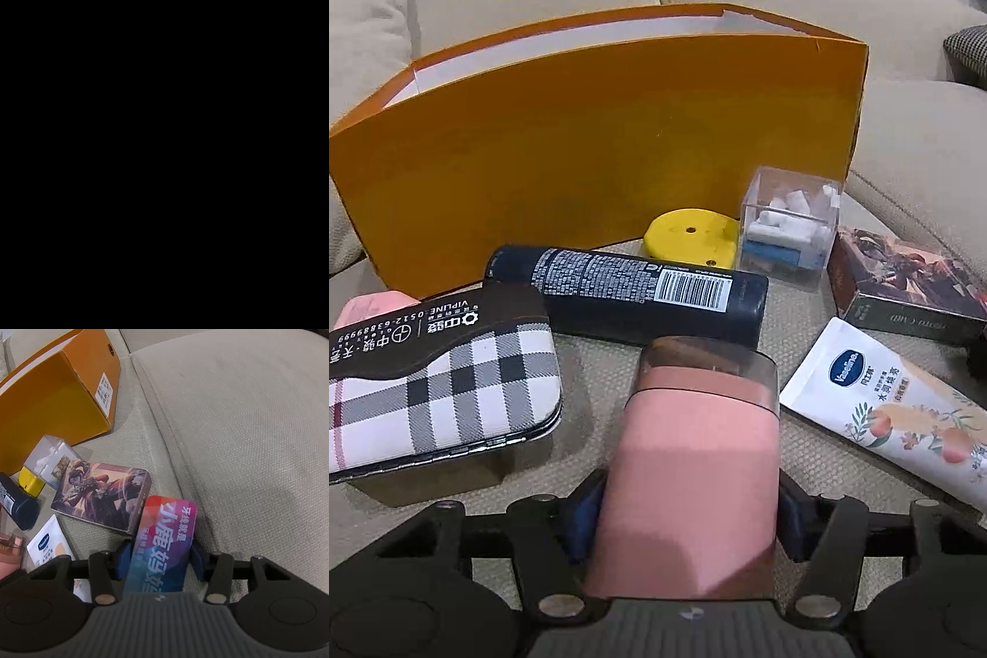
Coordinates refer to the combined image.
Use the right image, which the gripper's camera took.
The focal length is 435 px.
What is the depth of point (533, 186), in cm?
18.6
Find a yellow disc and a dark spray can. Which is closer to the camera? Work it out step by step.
Yellow disc: at (689, 236), depth ≈ 21.5 cm
Dark spray can: at (631, 294), depth ≈ 17.7 cm
Compare the depths: 17.7 < 21.5
Closer to the camera: dark spray can
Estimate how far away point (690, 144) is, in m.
0.192
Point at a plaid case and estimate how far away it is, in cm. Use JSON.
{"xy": [427, 382], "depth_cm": 11.7}
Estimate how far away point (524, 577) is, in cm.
6.6
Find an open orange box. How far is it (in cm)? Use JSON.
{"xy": [584, 137], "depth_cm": 17.4}
